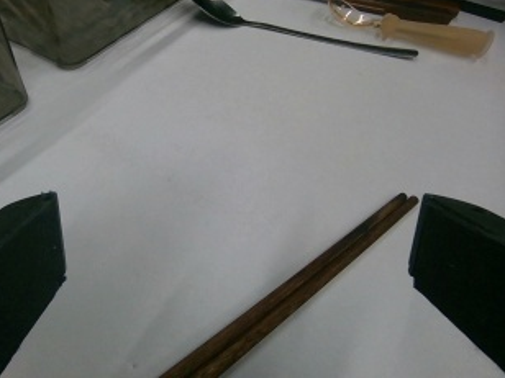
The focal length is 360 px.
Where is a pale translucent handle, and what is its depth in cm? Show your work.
Position in the image: (466, 41)
Endpoints: (380, 26), (490, 45)
Size in pixels = sqrt((490 - 380)**2 + (45 - 26)**2) = 112 px
True size ~ 8.1 cm
Depth = focal length * true size / size in pixels = 360 * 8.1 / 112 = 26.0 cm
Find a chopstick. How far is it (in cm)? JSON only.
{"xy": [227, 346], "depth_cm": 13.4}
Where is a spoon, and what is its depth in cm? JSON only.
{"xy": [225, 18], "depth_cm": 26.7}
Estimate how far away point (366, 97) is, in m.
0.24
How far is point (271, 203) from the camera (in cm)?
17.7
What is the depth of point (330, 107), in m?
0.23
